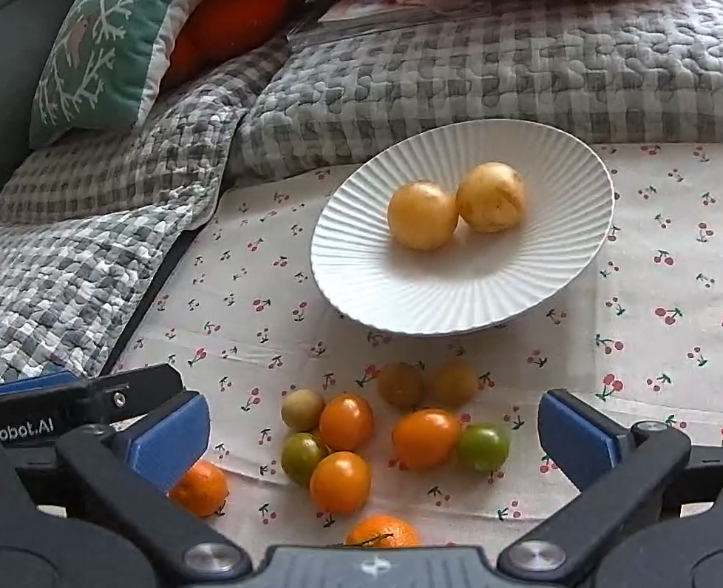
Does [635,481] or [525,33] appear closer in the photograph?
[635,481]

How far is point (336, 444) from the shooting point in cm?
31.3

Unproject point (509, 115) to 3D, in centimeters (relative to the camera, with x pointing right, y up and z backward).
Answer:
(12.5, 15.0, -43.6)

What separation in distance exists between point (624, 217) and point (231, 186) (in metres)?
0.402

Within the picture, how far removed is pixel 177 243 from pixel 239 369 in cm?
20.8

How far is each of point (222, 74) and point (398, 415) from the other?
492 mm

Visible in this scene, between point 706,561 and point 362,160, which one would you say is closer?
point 706,561

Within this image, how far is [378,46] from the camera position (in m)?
0.527

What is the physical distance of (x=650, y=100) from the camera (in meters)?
0.382

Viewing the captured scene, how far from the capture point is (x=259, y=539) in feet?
0.996

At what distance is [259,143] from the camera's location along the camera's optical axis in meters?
0.535

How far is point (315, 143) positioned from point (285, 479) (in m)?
0.324

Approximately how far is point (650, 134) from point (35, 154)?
87.6cm

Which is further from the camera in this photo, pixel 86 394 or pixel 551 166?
pixel 551 166

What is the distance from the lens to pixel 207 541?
0.062 metres

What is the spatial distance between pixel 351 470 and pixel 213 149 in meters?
0.382

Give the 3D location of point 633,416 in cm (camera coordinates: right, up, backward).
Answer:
(14.8, -6.8, -27.1)

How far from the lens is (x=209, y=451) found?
1.180 feet

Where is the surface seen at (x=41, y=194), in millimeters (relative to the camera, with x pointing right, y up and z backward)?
(-470, 141, -701)

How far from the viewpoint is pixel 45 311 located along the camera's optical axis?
449 millimetres

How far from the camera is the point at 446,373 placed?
31.5cm

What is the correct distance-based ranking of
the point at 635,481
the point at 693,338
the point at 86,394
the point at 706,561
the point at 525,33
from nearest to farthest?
the point at 706,561, the point at 635,481, the point at 86,394, the point at 693,338, the point at 525,33

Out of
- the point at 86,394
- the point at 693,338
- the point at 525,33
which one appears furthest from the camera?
the point at 525,33
